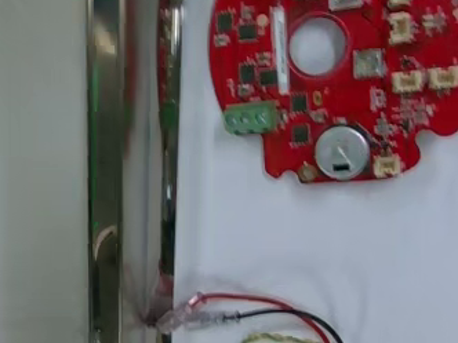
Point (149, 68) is 17 mm above the table.
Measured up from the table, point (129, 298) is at 29 mm.
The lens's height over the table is 206 mm.
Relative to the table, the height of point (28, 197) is 0 mm.
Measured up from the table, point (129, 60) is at 30 mm.
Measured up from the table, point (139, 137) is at 23 mm.
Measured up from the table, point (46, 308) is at 0 mm.
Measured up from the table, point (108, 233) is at 35 mm.
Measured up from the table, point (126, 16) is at 31 mm.
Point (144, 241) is 18 mm above the table.
